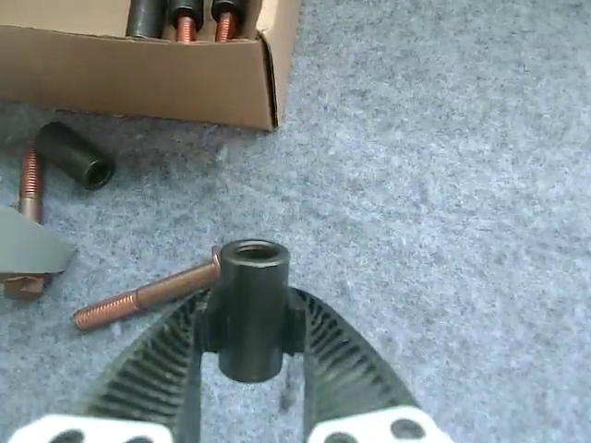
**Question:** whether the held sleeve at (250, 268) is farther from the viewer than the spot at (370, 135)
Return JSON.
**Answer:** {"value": false}

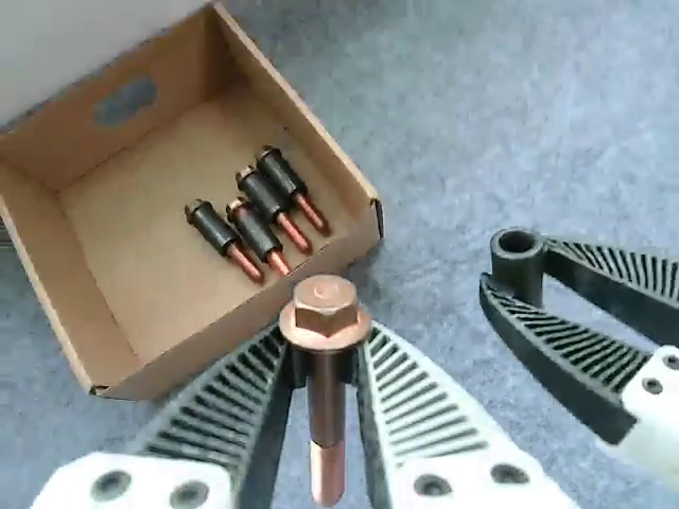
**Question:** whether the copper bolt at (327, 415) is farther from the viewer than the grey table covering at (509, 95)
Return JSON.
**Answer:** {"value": false}

